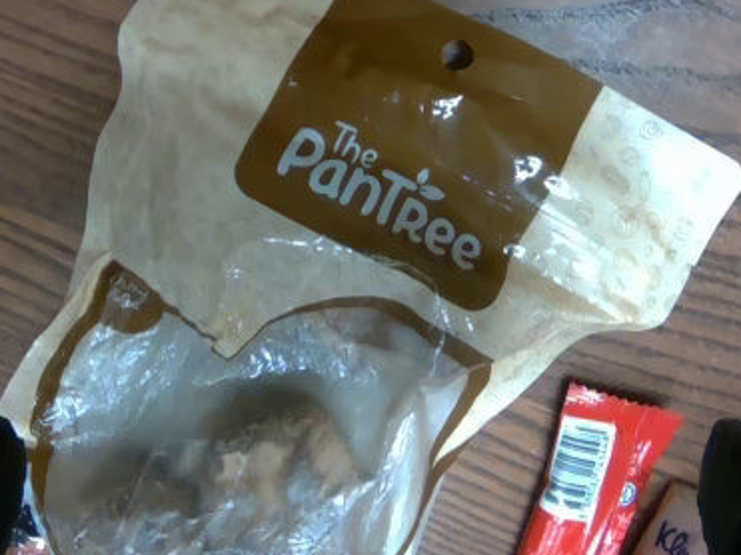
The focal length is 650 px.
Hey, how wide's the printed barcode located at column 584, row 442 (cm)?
around 1.5 cm
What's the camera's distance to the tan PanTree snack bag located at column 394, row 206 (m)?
around 0.154 m
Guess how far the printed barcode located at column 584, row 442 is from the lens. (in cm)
around 18.9 cm
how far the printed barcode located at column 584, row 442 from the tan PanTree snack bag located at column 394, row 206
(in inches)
around 3.8 in
